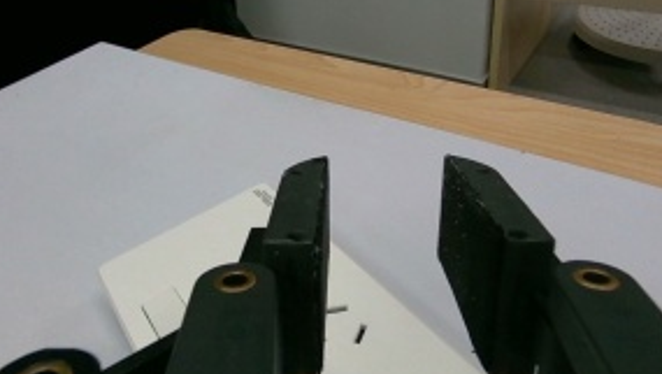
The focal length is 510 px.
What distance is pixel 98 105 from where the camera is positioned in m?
0.384

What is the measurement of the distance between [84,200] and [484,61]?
1289 mm

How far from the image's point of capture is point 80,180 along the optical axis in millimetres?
311

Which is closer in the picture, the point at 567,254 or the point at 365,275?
the point at 365,275

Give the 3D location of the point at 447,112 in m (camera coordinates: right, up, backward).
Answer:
(0.084, 0.054, -0.362)

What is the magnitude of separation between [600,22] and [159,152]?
167.4cm

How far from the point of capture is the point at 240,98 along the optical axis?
0.369m

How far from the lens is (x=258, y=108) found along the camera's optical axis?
35.6 centimetres

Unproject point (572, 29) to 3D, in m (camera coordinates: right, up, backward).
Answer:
(0.878, 0.574, -1.785)

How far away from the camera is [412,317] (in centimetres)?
17.9

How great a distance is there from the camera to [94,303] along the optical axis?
0.768 ft

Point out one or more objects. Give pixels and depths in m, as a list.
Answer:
- strip (356,370): 0.166 m

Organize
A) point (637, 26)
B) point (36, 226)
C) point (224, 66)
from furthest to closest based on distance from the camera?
point (637, 26) → point (224, 66) → point (36, 226)

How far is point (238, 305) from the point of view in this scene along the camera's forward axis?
66 millimetres

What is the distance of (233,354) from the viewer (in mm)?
58

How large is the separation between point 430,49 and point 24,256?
133.2 centimetres

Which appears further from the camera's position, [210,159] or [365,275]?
[210,159]

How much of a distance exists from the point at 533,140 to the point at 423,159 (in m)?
0.086
